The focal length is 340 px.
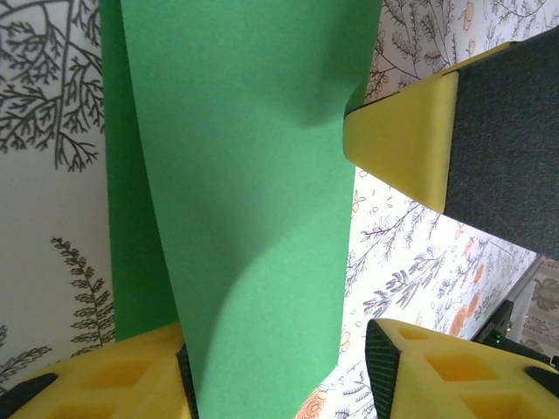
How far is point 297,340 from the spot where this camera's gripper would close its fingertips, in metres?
0.051

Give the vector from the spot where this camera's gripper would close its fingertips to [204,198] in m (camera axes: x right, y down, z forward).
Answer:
(-0.023, -0.038, 0.001)

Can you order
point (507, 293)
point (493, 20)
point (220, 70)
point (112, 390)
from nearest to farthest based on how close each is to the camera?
point (112, 390)
point (220, 70)
point (493, 20)
point (507, 293)

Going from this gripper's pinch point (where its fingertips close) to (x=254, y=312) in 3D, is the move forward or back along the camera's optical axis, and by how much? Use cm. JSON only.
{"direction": "forward", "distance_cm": 2.4}

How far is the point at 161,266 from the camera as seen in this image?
9.5 centimetres

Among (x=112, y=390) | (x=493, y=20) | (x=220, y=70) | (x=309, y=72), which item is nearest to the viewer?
(x=112, y=390)

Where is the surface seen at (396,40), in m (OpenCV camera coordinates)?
(0.049, -0.073, 0.145)

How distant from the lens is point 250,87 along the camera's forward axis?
0.097 metres

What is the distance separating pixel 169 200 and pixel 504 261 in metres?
0.436

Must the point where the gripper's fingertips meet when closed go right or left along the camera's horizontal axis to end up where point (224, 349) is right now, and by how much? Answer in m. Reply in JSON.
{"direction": "left", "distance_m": 0.021}

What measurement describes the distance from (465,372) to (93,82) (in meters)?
0.100

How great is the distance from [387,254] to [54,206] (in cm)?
15.9

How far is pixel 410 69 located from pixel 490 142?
91mm

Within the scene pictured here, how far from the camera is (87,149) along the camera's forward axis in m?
0.075

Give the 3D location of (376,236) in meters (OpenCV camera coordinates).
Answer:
(0.048, 0.013, 0.174)

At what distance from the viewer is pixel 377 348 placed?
0.086 m

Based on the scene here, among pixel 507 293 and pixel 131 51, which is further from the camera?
pixel 507 293

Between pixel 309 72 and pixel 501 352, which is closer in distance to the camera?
pixel 501 352

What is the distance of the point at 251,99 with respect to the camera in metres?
0.099

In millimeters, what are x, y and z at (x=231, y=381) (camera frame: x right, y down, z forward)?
(-17, 58, 115)

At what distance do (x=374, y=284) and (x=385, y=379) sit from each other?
108 mm

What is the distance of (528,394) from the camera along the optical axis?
0.056 meters

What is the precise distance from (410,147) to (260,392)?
0.341 ft

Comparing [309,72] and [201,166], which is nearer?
[201,166]

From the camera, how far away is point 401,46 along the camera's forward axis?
14.8 cm

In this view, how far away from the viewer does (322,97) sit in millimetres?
120

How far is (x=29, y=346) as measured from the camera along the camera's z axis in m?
0.077
